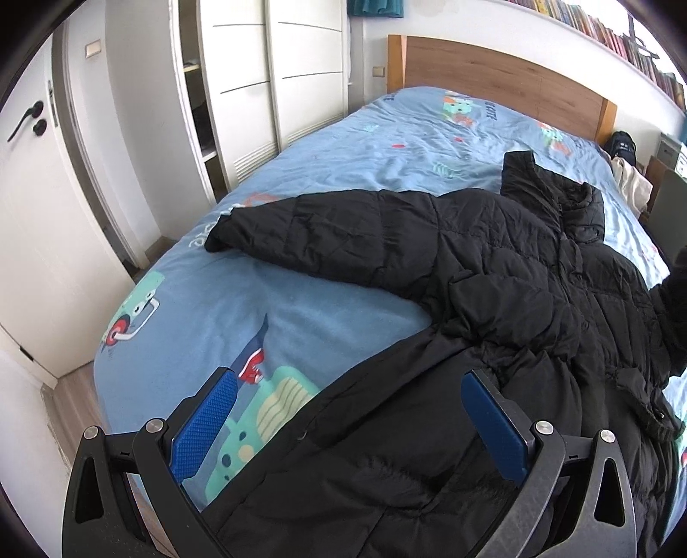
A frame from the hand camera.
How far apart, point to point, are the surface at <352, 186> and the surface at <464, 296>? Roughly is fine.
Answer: 37 cm
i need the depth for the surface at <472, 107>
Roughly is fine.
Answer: 104 cm
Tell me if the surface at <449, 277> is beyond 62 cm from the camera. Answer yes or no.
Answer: no
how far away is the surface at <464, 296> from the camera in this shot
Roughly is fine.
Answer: 26 cm
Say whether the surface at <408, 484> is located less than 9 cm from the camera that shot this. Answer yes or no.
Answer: no
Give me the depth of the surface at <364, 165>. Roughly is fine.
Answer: 60 cm
